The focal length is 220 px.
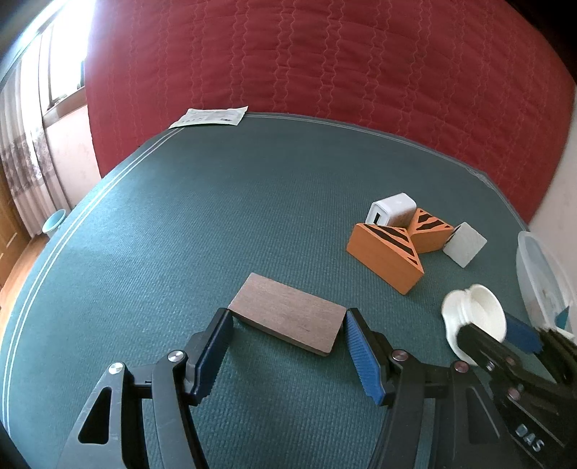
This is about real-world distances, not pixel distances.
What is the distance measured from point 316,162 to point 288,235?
14.1 centimetres

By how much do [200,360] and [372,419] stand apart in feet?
0.326

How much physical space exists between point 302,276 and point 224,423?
0.109 meters

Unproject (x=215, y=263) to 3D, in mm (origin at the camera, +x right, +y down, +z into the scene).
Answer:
(-56, 10, 156)

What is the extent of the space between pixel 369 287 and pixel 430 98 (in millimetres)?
527

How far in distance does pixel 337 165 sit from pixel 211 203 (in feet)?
0.560

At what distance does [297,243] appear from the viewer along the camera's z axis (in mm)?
176

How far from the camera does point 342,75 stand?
0.370m

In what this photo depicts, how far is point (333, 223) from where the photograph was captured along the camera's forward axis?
0.642 feet

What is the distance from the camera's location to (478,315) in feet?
0.363

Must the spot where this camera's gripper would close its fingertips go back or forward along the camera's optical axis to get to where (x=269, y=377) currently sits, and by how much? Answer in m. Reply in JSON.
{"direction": "back", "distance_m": 0.022}

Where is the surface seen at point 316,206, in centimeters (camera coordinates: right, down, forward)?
(2.4, -4.2, 21.0)

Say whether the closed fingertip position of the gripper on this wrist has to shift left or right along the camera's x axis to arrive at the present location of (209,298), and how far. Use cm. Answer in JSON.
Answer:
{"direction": "left", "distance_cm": 5.4}

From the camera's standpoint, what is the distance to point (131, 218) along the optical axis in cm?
18.0

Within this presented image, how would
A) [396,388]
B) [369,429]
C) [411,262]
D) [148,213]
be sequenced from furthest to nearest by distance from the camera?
[148,213]
[411,262]
[369,429]
[396,388]

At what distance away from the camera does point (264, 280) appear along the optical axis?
12.8 cm

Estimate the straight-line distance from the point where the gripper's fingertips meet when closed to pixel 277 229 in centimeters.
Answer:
7.5

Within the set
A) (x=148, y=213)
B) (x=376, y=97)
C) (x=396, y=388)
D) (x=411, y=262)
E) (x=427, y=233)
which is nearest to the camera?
(x=396, y=388)

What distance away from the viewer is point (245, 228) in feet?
0.598

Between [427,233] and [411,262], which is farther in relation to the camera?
[427,233]

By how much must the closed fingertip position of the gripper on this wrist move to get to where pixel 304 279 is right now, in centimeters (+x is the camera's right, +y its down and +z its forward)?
(0.9, -1.4, 2.3)

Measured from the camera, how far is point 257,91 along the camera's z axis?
408 mm

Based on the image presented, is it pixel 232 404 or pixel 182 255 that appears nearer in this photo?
pixel 232 404

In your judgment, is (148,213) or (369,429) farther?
(148,213)

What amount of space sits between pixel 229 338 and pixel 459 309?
153 millimetres

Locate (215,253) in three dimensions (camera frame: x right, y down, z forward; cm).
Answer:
(-5.8, 0.2, 16.2)

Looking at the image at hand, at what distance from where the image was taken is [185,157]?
26.6 cm
